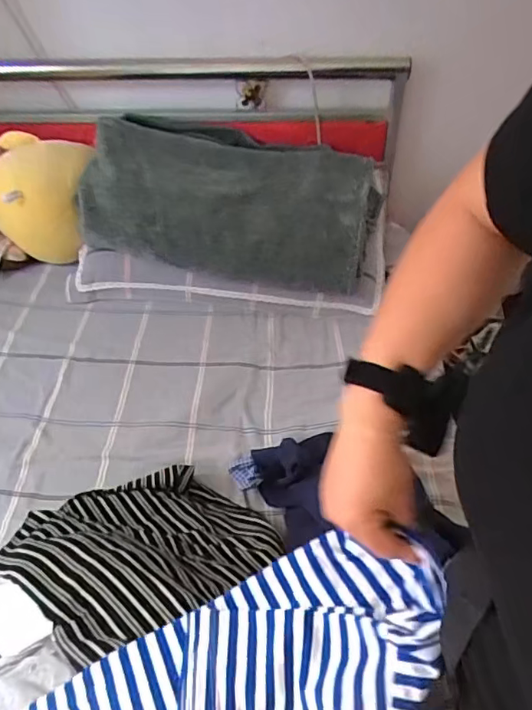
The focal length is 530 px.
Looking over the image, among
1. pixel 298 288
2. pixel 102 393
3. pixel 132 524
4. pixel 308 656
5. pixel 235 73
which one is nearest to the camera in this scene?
pixel 308 656

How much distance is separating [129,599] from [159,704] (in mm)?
113

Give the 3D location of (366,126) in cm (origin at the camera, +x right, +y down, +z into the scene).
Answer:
(24.6, -56.1, 130.3)

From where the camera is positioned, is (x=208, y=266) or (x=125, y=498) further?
(x=208, y=266)

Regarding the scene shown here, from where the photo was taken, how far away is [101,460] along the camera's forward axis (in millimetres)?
892

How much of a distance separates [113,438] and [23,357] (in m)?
0.310

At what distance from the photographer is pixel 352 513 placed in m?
0.419

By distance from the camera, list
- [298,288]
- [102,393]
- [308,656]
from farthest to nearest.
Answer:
[298,288] → [102,393] → [308,656]

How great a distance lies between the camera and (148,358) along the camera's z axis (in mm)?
1062

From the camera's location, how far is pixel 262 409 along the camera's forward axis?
966 mm

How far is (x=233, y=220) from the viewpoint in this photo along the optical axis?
110.9 centimetres

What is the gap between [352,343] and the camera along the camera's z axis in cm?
107.6

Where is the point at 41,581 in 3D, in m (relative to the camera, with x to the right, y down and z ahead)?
(-0.249, 0.252, 0.588)

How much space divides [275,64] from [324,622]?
1195 mm

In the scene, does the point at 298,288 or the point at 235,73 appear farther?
the point at 235,73

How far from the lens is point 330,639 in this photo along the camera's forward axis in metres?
0.460

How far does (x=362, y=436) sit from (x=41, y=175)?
1.012 meters

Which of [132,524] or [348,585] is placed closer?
[348,585]

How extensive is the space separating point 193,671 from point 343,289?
801 millimetres

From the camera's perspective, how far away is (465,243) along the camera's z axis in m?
0.393

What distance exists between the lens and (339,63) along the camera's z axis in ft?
4.026

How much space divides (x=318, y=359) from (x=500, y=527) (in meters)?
0.622

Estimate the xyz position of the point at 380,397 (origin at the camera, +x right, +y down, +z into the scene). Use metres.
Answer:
(0.090, 0.033, 0.414)
